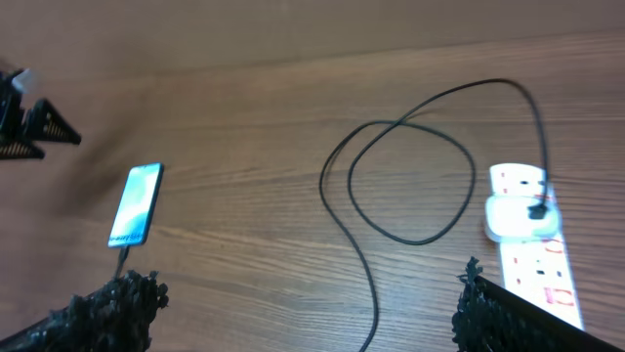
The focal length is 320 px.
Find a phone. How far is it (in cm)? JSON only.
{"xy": [133, 218], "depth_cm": 55.6}
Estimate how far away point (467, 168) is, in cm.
44.5
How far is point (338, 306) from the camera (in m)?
0.404
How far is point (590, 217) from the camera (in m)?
0.374
